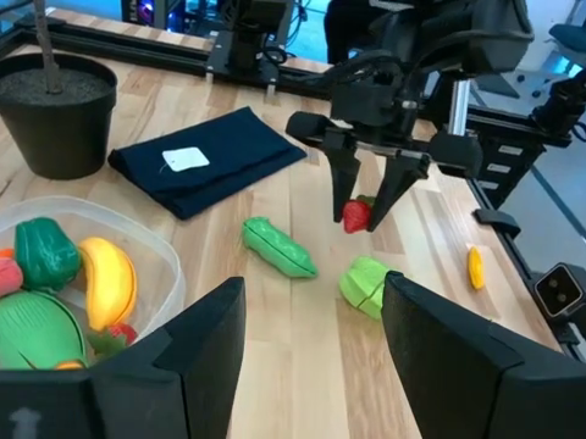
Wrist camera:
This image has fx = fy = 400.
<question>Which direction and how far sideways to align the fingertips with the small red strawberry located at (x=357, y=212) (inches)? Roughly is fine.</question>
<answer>My estimate is 3 in to the right.</answer>
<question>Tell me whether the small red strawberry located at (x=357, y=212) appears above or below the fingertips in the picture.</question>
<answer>In the picture, the small red strawberry located at (x=357, y=212) is above the fingertips.</answer>
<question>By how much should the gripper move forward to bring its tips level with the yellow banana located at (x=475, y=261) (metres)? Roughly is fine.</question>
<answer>Something like 0.31 m.</answer>
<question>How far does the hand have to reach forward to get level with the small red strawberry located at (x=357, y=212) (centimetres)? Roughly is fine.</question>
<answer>27 cm.</answer>
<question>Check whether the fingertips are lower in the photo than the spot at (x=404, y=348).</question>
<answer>No.</answer>
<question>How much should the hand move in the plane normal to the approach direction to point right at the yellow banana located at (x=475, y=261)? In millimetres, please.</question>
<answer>Go 217 mm to the right and 138 mm down.</answer>
